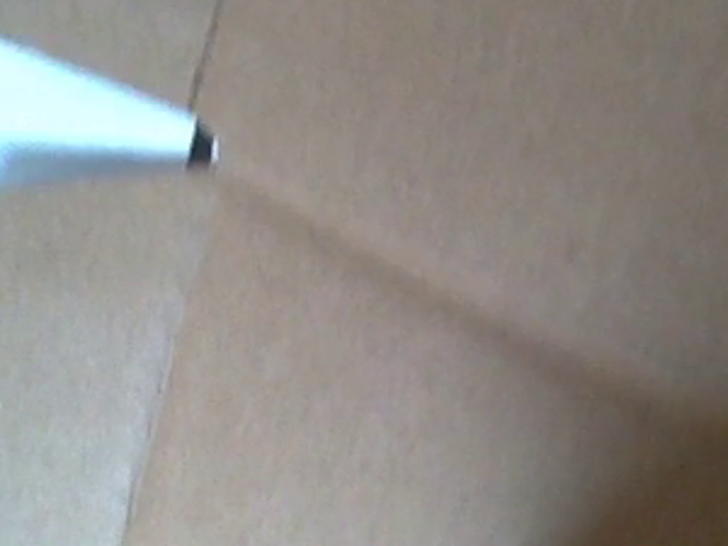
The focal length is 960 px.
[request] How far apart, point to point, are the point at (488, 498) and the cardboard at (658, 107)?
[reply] Approx. 4.2 centimetres.
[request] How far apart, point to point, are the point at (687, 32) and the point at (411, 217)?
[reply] Approx. 3.4 centimetres.
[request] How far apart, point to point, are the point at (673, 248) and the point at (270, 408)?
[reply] Approx. 5.3 centimetres.
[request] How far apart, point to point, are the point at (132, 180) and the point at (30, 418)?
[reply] Approx. 4.2 centimetres.
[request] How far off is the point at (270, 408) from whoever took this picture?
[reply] Approx. 11.5 centimetres.
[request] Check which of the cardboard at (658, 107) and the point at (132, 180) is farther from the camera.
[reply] The point at (132, 180).
